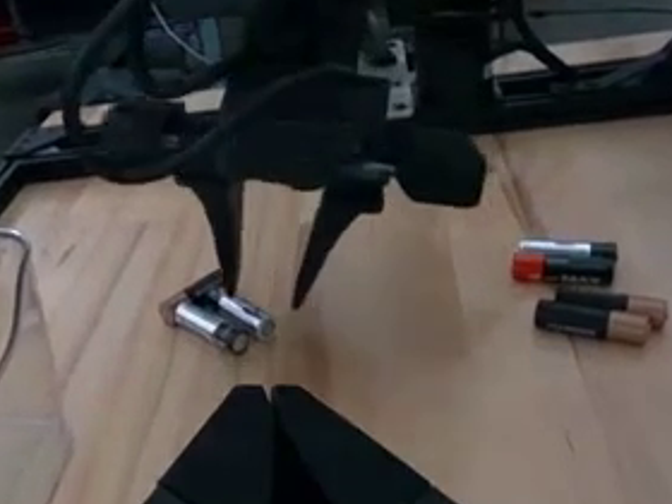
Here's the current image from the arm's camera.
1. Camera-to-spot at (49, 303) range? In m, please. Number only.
0.476
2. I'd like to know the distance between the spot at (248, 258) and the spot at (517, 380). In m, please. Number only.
0.193
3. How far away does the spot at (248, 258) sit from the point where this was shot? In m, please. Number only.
0.501
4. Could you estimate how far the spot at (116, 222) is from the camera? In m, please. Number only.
0.564
